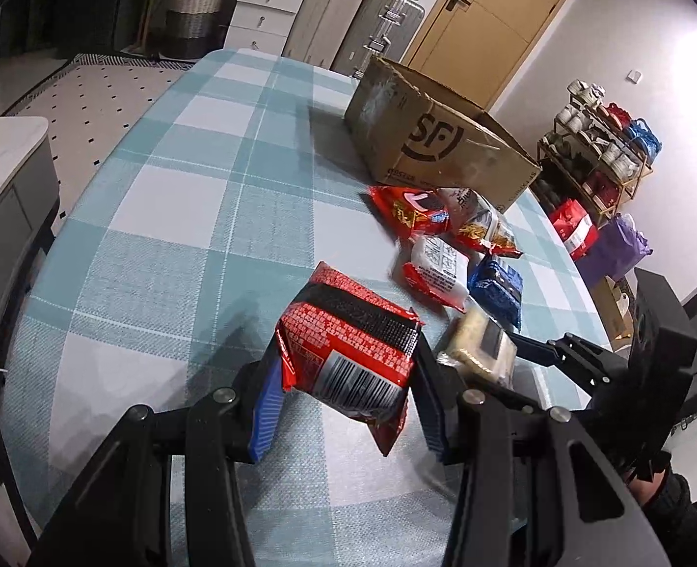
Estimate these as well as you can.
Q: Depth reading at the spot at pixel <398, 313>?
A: About 11.4 cm.
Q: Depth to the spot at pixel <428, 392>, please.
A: 8.9 cm, roughly.
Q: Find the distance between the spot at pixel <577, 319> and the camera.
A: Close to 34.7 cm.
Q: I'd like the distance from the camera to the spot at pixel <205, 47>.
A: I'd estimate 120.6 cm.
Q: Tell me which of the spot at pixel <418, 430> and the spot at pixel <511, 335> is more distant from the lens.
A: Probably the spot at pixel <511, 335>.
